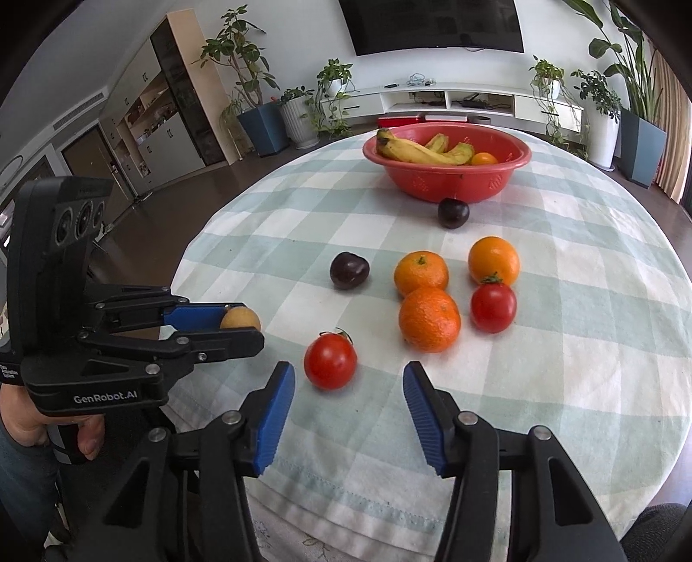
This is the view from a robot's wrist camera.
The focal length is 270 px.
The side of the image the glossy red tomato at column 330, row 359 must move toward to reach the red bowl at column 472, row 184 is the right.
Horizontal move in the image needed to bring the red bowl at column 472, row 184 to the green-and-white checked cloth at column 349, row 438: left.
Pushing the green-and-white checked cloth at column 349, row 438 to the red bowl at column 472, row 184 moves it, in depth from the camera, farther
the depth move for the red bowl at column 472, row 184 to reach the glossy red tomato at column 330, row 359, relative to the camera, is closer
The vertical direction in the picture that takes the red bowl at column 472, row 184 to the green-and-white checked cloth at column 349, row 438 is down.
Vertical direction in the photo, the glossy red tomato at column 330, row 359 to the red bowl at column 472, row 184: up.
